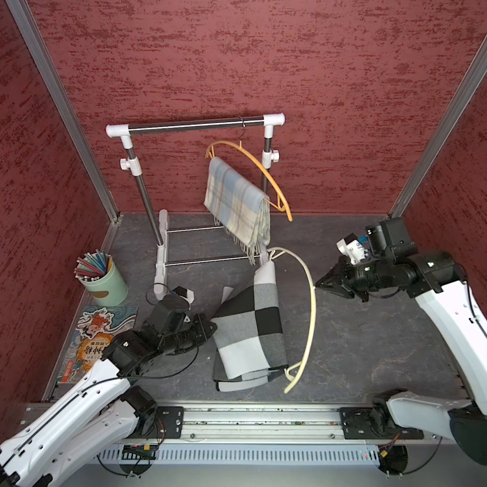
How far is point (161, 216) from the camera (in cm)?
118.9
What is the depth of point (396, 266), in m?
0.50
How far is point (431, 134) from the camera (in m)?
0.99
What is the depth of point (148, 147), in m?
1.03
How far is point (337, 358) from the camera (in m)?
0.87
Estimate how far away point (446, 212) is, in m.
0.97
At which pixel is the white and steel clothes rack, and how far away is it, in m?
(158, 223), 1.155 m
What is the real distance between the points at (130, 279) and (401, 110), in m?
1.06
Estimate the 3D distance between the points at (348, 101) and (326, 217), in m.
0.47
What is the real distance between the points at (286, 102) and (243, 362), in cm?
75.8
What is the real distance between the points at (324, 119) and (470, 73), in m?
0.40
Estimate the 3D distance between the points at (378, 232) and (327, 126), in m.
0.55
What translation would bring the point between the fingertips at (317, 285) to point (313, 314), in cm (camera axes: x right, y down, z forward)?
-1.8, 6.2, -2.8
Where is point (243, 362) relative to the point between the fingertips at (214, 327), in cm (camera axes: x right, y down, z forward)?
7.5, 7.8, -2.6
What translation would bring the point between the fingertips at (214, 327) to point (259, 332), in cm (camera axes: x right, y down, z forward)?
11.4, 0.2, -3.3
